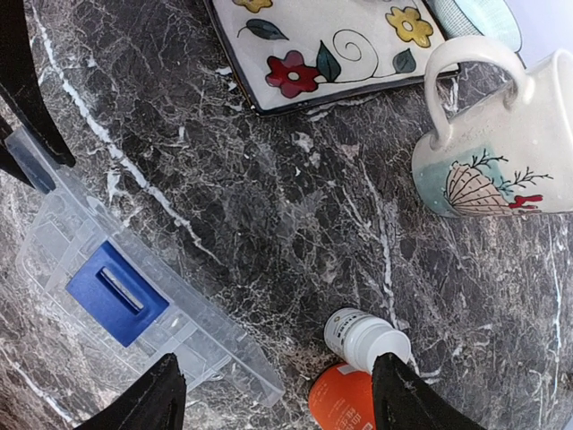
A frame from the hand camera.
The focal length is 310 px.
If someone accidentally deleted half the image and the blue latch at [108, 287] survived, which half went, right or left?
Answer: right
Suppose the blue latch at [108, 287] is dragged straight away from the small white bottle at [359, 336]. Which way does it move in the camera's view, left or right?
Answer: left
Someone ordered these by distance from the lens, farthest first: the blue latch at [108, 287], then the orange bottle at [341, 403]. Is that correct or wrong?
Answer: wrong
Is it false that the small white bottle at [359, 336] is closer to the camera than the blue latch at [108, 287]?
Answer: yes
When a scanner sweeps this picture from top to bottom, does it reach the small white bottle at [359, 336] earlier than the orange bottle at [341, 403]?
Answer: yes
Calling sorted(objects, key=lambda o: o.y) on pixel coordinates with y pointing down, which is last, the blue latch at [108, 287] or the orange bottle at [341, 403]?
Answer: the orange bottle
